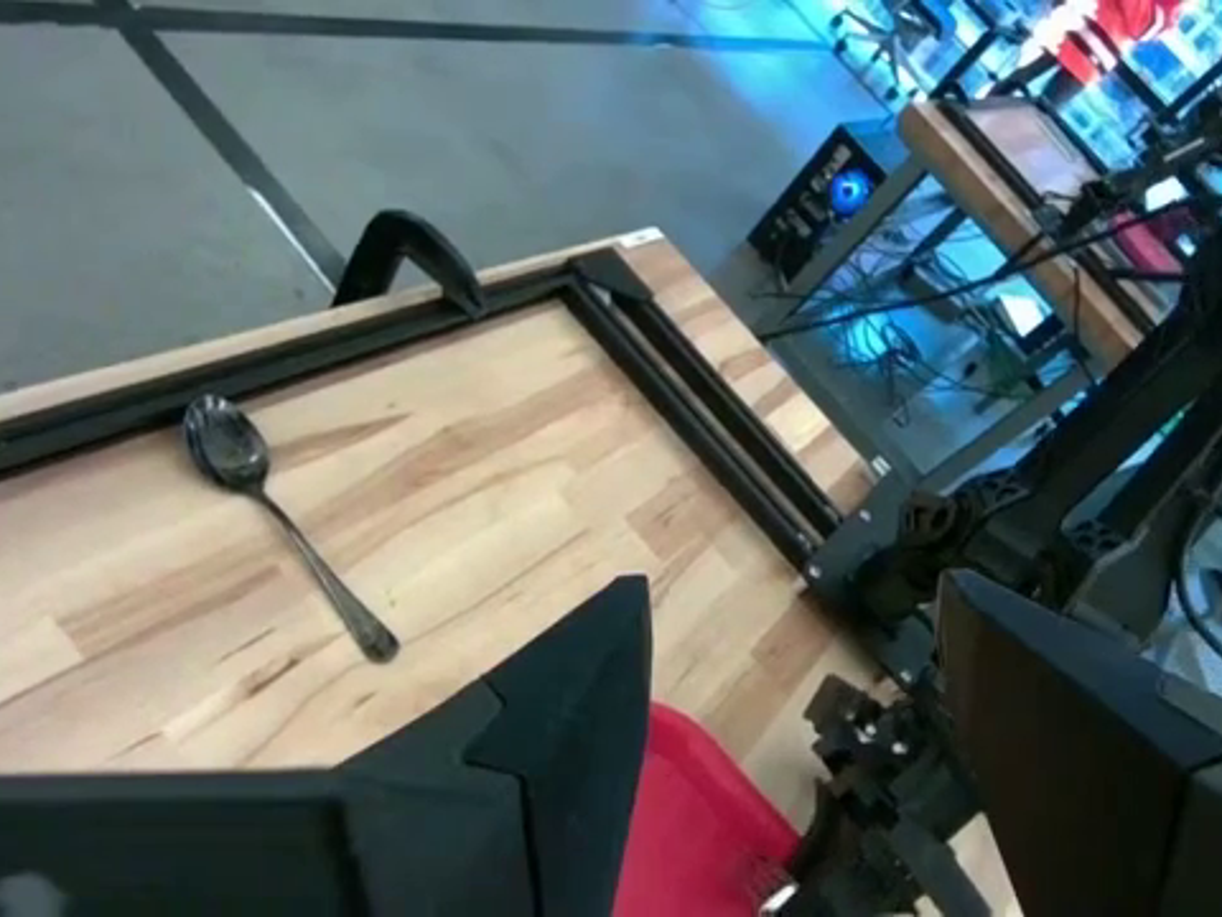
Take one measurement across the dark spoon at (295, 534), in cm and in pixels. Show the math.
Actual span ≈ 17.1 cm
Edges: (191, 403), (393, 656)
Apparent span = √((393 - 191)² + (656 - 403)²) = 324 px
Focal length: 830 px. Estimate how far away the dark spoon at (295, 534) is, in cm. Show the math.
Depth = focal length × actual span / apparent span = 830 × 17.1 / 324 = 43.8 cm
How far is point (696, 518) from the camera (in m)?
0.640
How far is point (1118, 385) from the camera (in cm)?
53.6
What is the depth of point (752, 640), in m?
0.603
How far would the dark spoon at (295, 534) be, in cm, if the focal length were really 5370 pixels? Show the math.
Depth = focal length × actual span / apparent span = 5370 × 17.1 / 324 = 283.4 cm
